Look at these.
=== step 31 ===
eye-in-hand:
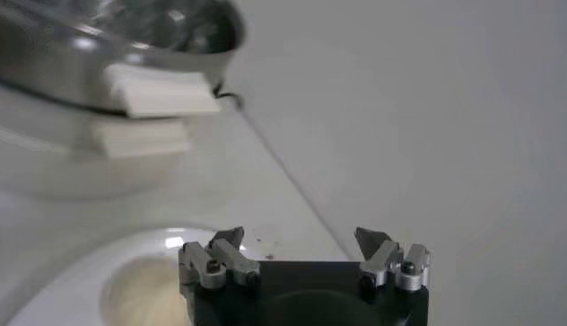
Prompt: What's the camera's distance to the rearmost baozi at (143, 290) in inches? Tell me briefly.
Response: 11.4 inches, roughly.

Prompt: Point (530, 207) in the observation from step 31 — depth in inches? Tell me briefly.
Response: Point (530, 207) in the observation from step 31 sits about 13.3 inches away.

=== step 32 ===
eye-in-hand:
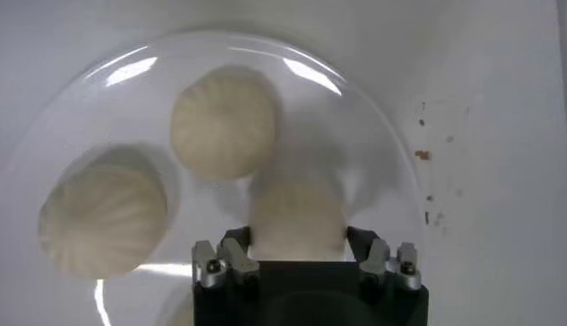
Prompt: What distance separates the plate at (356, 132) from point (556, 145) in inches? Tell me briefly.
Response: It's about 8.0 inches.

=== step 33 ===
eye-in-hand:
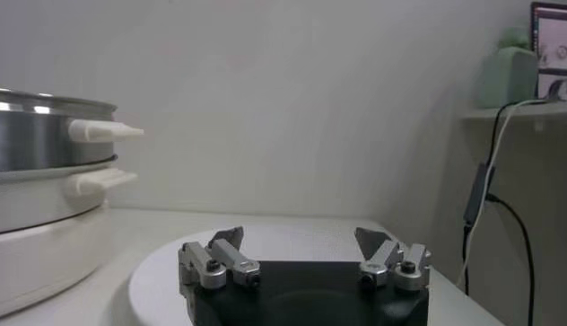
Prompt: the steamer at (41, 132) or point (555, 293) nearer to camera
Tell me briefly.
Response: The steamer at (41, 132).

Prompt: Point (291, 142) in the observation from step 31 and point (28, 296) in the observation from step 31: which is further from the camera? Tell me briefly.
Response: The more distant is point (291, 142) in the observation from step 31.

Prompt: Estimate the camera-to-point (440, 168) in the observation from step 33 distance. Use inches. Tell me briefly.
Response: Around 29.8 inches.

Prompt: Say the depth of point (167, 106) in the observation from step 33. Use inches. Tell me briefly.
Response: The depth is 25.9 inches.

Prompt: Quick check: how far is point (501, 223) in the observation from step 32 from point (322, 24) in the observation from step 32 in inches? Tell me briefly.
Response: Roughly 9.7 inches in a straight line.

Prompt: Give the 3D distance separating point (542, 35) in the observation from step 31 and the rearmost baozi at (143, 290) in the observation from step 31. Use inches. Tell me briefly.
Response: Approximately 19.9 inches.

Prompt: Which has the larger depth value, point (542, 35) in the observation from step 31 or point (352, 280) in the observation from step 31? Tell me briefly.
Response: Probably point (542, 35) in the observation from step 31.

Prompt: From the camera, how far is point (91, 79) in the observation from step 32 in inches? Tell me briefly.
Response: Roughly 9.1 inches.

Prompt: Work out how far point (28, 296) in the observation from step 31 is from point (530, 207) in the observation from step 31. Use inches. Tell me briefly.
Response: About 20.3 inches apart.

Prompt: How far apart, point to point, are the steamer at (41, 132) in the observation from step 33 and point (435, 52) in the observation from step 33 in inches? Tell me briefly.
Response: Estimated: 30.8 inches.

